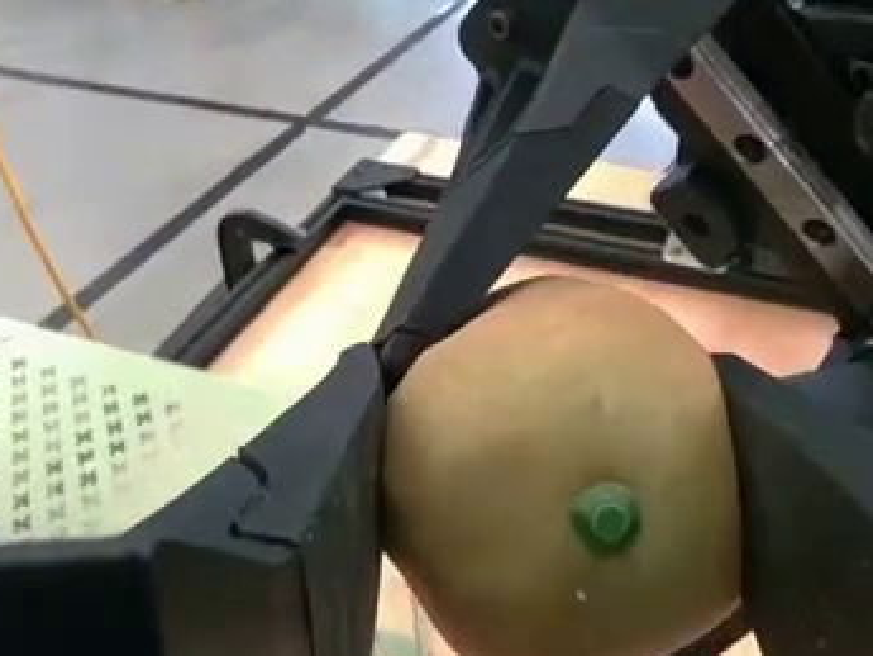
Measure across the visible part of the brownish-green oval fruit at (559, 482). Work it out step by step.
True size ~ 4.1 cm
Edge pixels: (386, 489), (735, 476)
Size in pixels = sqrt((735 - 386)**2 + (489 - 476)**2) = 349 px
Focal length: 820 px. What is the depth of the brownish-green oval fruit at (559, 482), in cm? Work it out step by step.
Distance from the camera = focal length * true size / size in pixels = 820 * 4.1 / 349 = 9.6 cm
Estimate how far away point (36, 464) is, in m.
0.301
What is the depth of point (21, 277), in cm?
215.8
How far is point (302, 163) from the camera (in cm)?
268.4
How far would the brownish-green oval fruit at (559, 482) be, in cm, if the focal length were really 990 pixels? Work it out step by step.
Distance from the camera = focal length * true size / size in pixels = 990 * 4.1 / 349 = 11.6 cm
